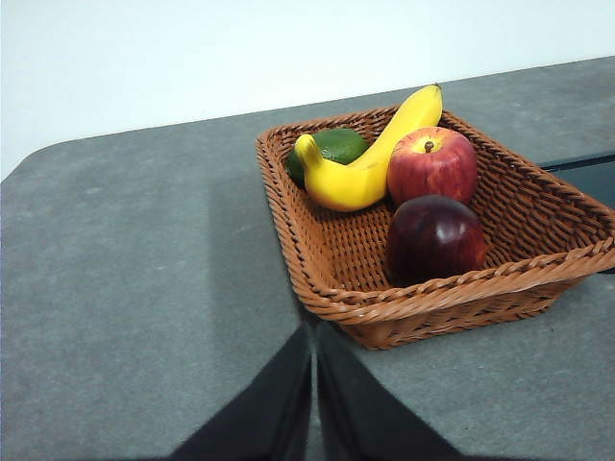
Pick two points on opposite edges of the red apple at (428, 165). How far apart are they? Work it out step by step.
Real span ≈ 6.6 cm
Edge pixels: (389, 167), (476, 164)
Apparent span = sqrt((476 - 389)^2 + (167 - 164)^2) = 87 px
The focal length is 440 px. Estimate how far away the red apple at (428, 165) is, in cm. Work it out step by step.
Distance = focal length * real span / apparent span = 440 * 6.6 / 87 = 33.4 cm
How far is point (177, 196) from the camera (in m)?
0.48
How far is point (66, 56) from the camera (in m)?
0.62
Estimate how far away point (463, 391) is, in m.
0.24
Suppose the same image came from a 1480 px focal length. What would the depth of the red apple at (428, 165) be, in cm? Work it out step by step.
Distance = focal length * real span / apparent span = 1480 * 6.6 / 87 = 112.3 cm
